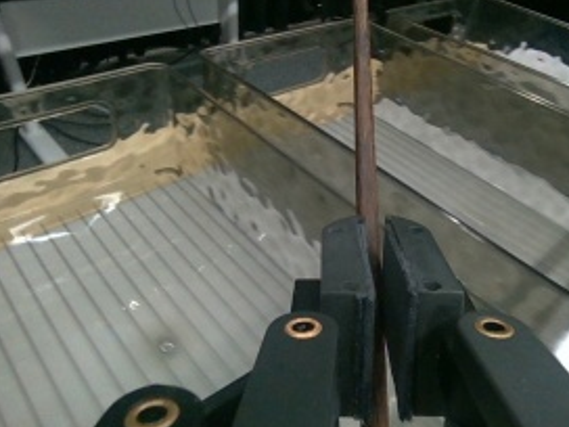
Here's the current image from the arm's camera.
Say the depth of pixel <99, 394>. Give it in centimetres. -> Pixel <99, 394> sits about 20.1 cm away.
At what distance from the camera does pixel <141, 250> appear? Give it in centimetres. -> Looks like 26.6 cm.
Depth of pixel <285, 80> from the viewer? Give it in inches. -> Looks like 14.0 in.
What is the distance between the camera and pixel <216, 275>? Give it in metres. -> Somewhere near 0.254 m.
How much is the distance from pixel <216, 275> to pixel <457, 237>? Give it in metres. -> It's about 0.132 m.
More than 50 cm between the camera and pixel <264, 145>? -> no
